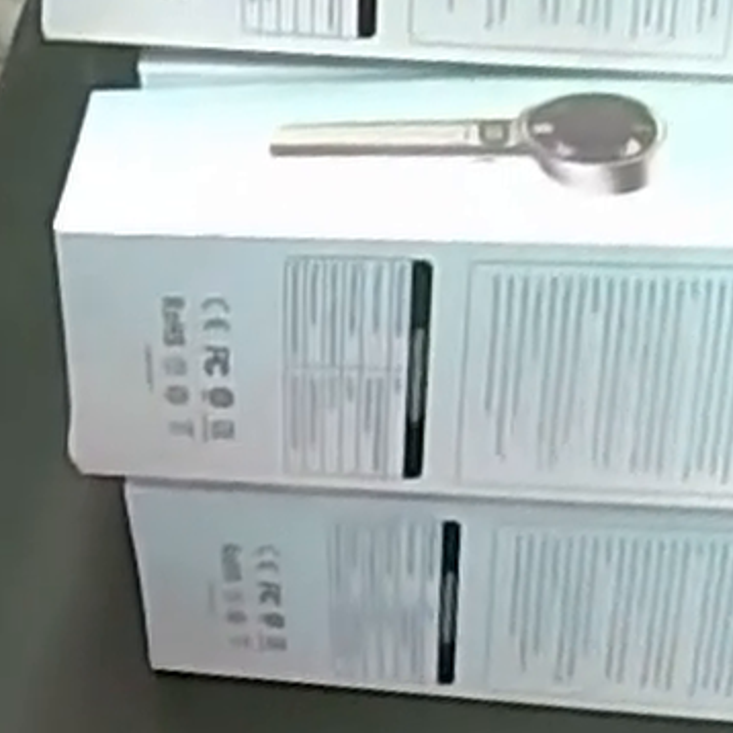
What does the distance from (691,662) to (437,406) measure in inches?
3.46

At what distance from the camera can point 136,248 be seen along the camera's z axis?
0.305 m

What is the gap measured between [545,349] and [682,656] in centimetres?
8.5

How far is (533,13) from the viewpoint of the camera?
341 mm

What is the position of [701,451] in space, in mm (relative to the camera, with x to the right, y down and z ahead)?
(69, 17, 329)

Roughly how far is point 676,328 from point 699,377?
0.012m

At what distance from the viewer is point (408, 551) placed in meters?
0.347

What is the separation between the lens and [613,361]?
12.63 inches

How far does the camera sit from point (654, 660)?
356 millimetres

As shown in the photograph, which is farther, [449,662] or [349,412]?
[449,662]

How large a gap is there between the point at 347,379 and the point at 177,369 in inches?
1.31

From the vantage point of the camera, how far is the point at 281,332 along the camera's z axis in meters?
0.316

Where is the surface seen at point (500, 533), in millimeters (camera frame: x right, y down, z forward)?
(29, 36, 343)

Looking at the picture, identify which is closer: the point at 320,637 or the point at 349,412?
the point at 349,412

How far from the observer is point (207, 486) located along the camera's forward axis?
1.113 ft

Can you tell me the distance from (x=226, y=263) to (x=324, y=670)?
0.367 feet

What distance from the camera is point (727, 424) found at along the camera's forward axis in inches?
12.86

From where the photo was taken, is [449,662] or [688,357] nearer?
[688,357]

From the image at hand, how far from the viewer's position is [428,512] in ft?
1.119

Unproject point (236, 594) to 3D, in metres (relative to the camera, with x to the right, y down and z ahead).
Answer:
(-0.029, 0.051, 0.358)
